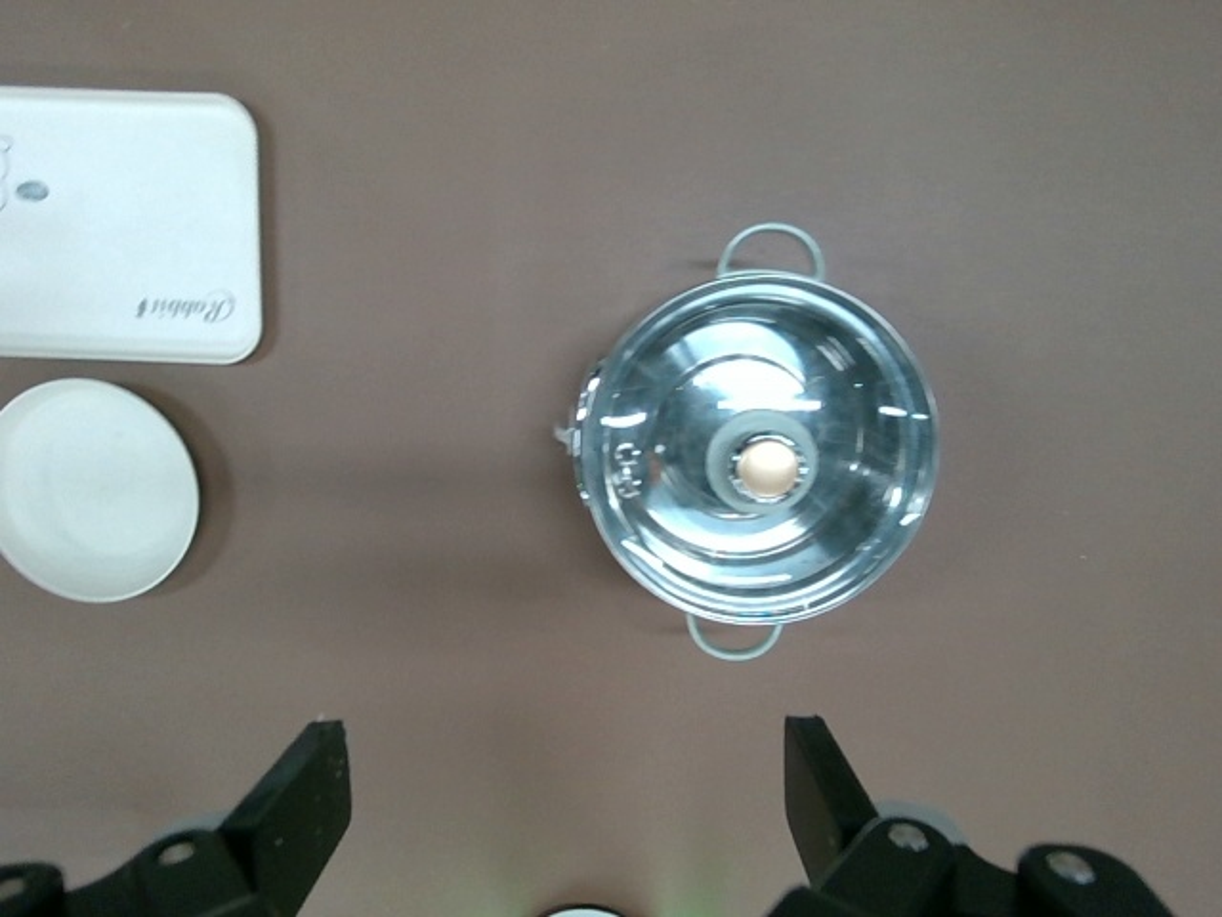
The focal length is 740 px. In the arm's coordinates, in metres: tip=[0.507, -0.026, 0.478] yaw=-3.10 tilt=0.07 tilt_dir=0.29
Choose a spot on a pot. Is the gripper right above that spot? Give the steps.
Pot: pixel (760, 465)
Going straight down, the gripper lands at: (629, 482)
Error right in the image ≈ 0.082 m
Error up in the image ≈ 0.018 m
Image right, in the arm's axes = (cos(yaw), sin(yaw)) = (cos(-3.10), sin(-3.10)) = (-0.999, -0.042)
Image up, in the arm's axes = (-sin(yaw), cos(yaw)) = (0.042, -0.999)
Move = error right × image right + error up × image up = 0.082 × (-0.999, -0.042) + 0.018 × (0.042, -0.999) = (-0.081, -0.021) m
Target = tip + move = (0.507, -0.026) + (-0.081, -0.021) = (0.426, -0.047) m
Length of the move = √((-0.081)² + (-0.021)²) = 0.084 m
Lined up (within 0.02 m)? 0.084 ≥ 0.02, so no
